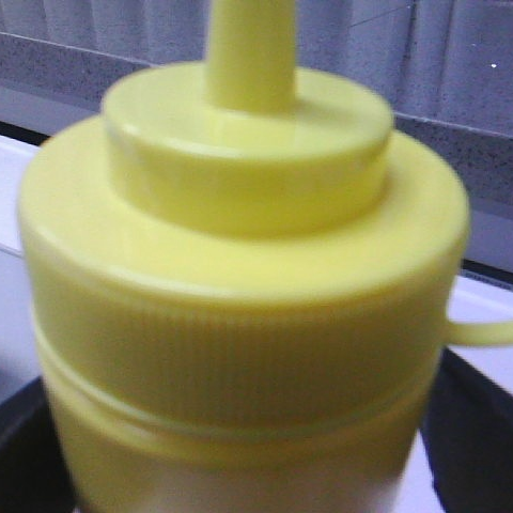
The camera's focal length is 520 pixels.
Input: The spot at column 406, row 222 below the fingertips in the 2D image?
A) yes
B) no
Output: B)
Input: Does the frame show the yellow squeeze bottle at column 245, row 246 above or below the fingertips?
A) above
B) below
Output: A)
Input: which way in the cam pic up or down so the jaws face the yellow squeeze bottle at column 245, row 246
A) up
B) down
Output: A)
